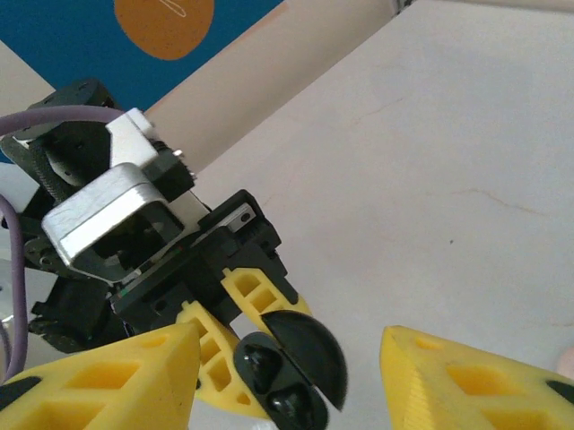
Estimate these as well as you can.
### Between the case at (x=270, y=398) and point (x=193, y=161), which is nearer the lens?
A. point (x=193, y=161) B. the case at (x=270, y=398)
B.

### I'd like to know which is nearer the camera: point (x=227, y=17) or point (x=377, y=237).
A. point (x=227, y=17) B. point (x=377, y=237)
B.

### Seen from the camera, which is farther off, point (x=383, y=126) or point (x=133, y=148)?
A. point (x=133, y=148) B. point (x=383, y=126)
B.

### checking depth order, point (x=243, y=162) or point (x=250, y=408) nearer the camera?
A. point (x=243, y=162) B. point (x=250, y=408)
B.

